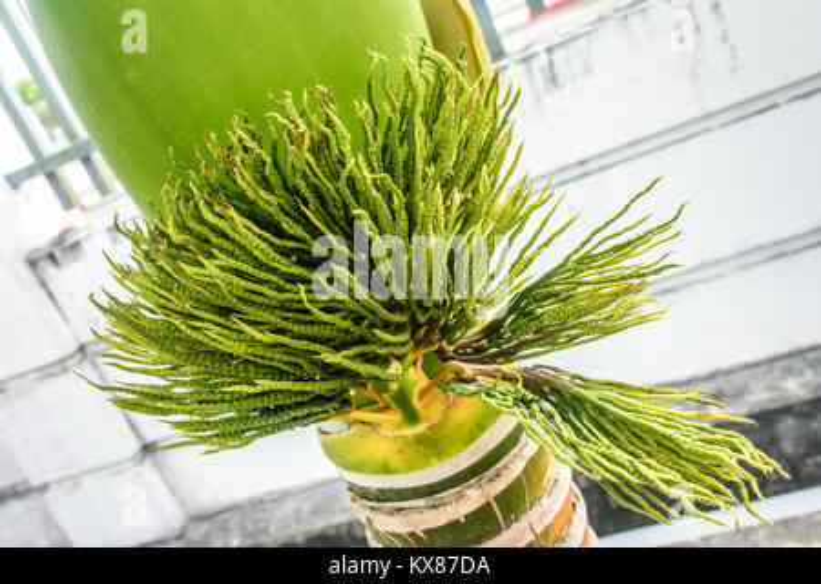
If I'm looking through this camera, how far away is the branching flower stalk?

The distance from the camera to the branching flower stalk is 0.653 m.

How far apart are the branching flower stalk located at (404, 338) and pixel (201, 406) in real space, point to point?

Pixel (201, 406) lies at a distance from the branching flower stalk located at (404, 338) of about 0.168 m.

Give an estimate of the distance between pixel (305, 79) and pixel (427, 101).

Pixel (305, 79) and pixel (427, 101) are 0.098 m apart.

Please compare pixel (305, 79) and pixel (489, 327) and say which is nearer to the camera.

Of pixel (305, 79) and pixel (489, 327), the one in front from the camera's view is pixel (305, 79).

